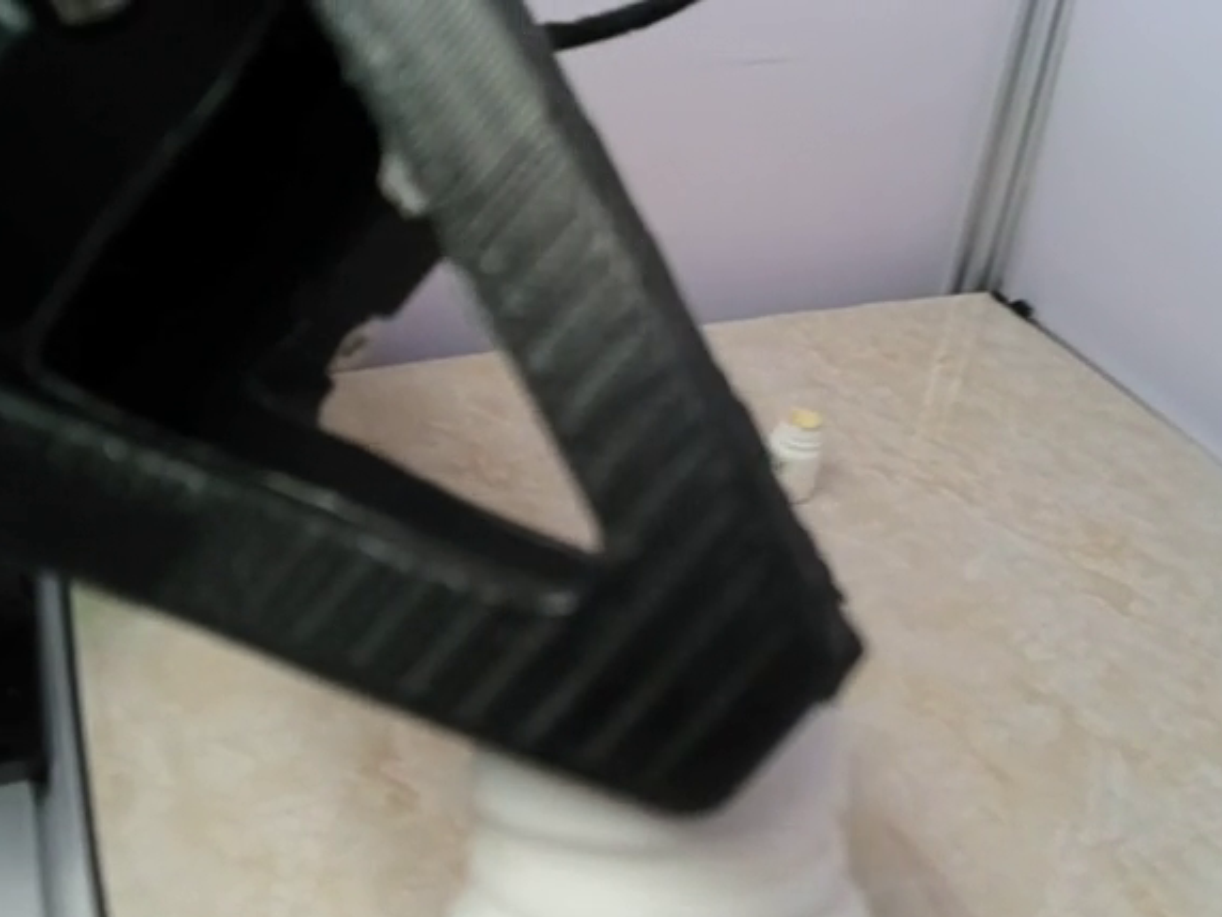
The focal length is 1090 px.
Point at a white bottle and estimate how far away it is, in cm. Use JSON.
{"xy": [603, 913], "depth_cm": 6.8}
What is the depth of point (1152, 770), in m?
0.47
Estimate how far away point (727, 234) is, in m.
0.80
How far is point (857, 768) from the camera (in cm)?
45.3
